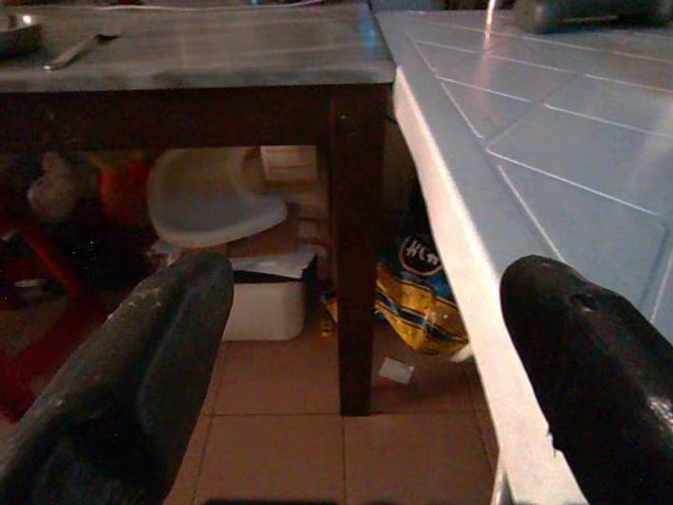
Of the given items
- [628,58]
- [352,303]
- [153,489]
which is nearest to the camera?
[153,489]

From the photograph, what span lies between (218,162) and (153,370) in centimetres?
106.6

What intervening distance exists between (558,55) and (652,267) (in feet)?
1.210

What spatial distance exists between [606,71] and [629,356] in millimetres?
425

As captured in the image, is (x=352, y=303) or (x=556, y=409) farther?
(x=352, y=303)

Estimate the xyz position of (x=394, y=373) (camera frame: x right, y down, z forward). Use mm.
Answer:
(126, 263, 936)

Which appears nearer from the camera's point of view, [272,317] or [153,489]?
[153,489]

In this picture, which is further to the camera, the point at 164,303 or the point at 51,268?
the point at 51,268

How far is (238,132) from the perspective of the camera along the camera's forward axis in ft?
1.592

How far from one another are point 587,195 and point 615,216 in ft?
0.063

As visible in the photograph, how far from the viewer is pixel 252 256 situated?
913mm

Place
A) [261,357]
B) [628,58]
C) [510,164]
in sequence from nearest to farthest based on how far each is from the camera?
[510,164] → [628,58] → [261,357]

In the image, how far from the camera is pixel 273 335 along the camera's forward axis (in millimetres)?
1000

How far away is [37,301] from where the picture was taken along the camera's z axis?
1.065 meters

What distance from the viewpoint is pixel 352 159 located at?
503 mm

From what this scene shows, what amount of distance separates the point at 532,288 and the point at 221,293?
2.65 inches

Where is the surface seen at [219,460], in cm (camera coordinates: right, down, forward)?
(-22.3, 39.5, 81.7)

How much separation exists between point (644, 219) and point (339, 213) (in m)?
0.395

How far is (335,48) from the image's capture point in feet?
1.628

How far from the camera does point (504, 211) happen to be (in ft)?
0.633

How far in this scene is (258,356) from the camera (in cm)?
97.6

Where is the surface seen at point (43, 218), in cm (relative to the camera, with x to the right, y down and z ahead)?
(-71.9, -8.3, 105.6)

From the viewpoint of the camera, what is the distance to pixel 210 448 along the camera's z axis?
0.834 meters
